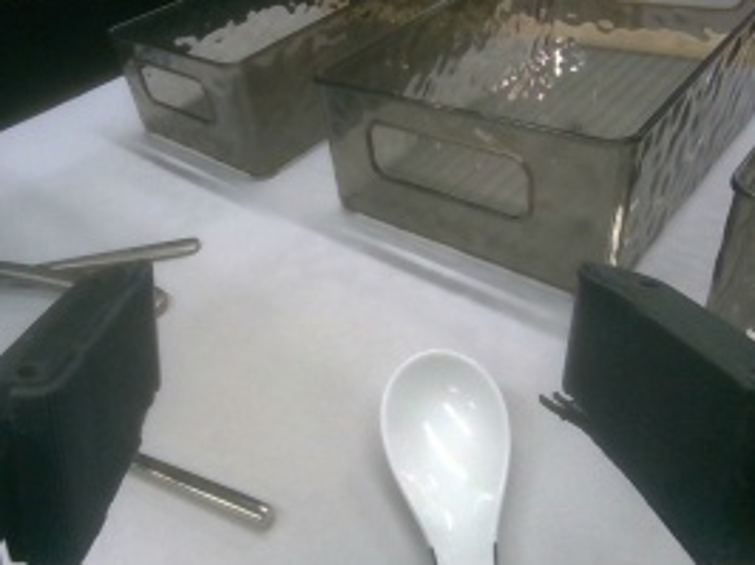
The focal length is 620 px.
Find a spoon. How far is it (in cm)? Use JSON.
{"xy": [444, 450], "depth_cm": 21.1}
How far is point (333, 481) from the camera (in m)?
0.215
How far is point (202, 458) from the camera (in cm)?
23.3
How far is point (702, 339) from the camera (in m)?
0.075
